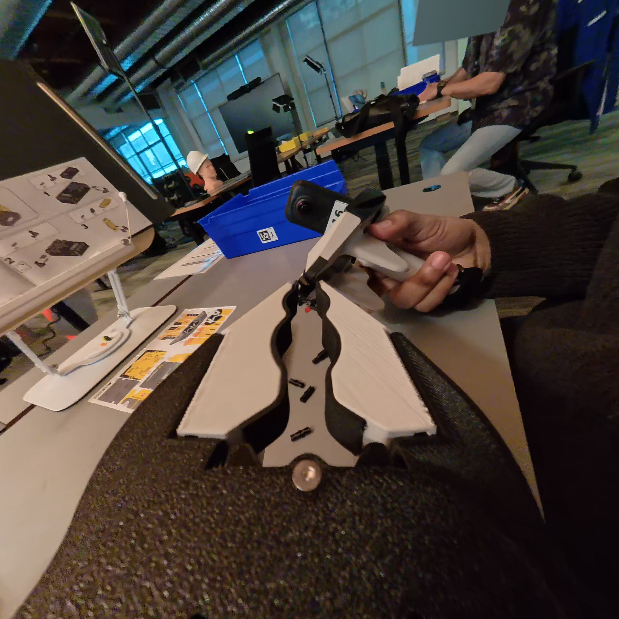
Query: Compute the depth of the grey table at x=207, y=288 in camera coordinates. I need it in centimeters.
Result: approximately 52.6 centimeters
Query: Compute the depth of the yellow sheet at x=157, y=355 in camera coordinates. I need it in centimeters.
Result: approximately 37.9 centimeters
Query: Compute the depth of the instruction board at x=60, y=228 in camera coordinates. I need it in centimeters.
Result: approximately 35.3 centimeters
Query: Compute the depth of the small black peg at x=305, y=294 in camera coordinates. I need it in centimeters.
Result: approximately 15.6 centimeters
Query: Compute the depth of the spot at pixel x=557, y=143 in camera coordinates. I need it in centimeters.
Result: approximately 231.3 centimeters
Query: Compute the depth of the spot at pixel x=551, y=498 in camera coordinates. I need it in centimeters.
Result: approximately 13.3 centimeters
